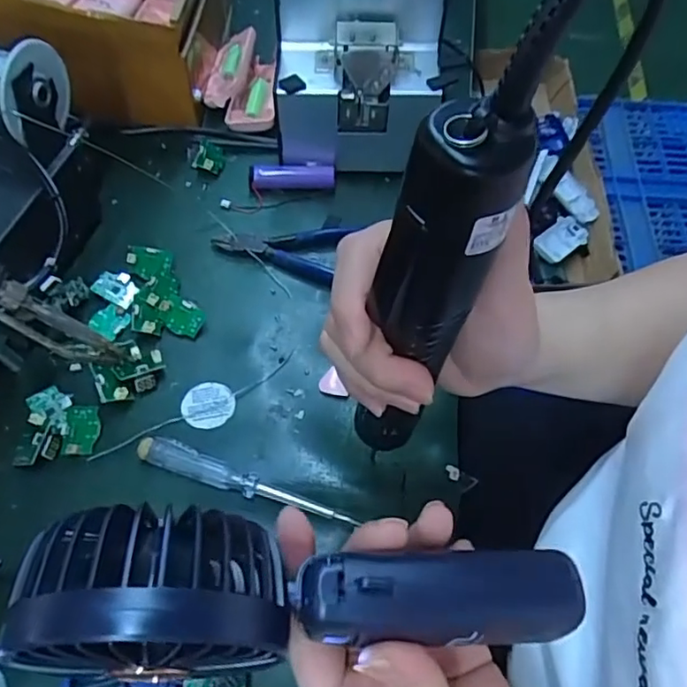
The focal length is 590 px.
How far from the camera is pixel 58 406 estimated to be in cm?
37.3

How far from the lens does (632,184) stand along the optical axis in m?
0.974

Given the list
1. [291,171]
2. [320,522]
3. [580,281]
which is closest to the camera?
[320,522]

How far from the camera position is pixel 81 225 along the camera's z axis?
0.432 metres

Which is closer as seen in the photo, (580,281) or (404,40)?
(404,40)

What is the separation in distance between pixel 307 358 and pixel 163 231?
0.553 ft

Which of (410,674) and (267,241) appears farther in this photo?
(267,241)

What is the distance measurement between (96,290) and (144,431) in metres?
0.117

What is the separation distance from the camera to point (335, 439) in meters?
0.379

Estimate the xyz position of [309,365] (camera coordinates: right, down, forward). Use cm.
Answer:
(-2.4, 1.5, 40.7)

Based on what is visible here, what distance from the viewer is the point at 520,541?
39.9cm

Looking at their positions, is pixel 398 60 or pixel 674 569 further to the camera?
pixel 398 60

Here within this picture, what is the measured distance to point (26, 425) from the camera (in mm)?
363

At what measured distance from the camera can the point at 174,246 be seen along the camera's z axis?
0.459 m

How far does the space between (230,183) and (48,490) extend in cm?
26.8

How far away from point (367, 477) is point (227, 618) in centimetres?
20.3

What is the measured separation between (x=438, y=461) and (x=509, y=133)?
9.36 inches

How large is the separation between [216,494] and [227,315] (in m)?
0.132

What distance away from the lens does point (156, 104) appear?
0.487 meters

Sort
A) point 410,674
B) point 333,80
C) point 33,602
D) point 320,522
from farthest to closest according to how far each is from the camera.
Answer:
1. point 333,80
2. point 320,522
3. point 410,674
4. point 33,602

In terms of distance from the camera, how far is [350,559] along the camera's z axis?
20.0cm

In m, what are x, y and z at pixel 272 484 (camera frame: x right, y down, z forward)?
(-0.042, 0.084, 0.352)

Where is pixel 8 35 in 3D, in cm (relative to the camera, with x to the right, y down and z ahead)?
(-25.0, -23.0, 43.1)
